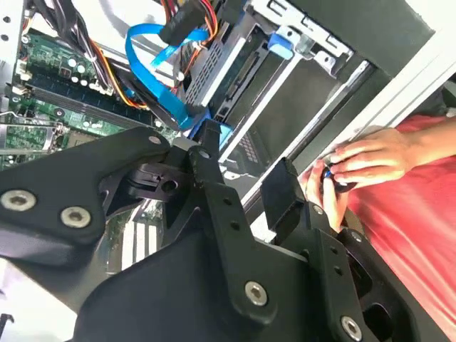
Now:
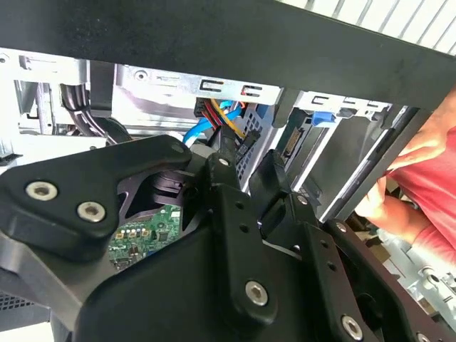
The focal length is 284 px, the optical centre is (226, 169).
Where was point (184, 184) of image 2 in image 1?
moved
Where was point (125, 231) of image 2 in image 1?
hidden
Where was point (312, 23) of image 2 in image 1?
out of view
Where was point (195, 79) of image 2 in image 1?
out of view
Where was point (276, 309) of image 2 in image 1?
on the gripper
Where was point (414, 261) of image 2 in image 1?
hidden
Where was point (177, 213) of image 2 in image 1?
hidden
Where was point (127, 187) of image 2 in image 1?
on the gripper
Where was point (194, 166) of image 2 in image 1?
moved
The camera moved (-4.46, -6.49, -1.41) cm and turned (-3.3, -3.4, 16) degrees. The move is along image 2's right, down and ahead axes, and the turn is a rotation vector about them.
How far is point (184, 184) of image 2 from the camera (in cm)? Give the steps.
In image 1: it moved, so can't triangulate
Estimated depth ≈ 10.9 cm
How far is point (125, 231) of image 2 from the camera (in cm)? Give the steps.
In image 1: hidden, so can't triangulate
Estimated depth ≈ 41.4 cm
